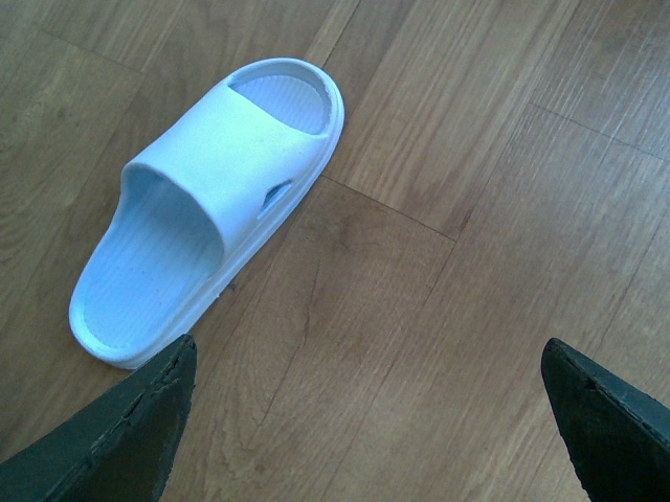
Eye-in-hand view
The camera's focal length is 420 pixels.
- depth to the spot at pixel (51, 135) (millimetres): 314
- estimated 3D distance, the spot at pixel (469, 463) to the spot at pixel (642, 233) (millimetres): 179
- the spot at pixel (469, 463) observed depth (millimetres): 253
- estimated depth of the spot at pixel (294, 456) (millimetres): 266
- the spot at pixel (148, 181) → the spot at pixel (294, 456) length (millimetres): 203
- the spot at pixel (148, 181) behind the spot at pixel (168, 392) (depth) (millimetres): 191
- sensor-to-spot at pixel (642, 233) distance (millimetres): 259
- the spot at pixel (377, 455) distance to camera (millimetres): 260
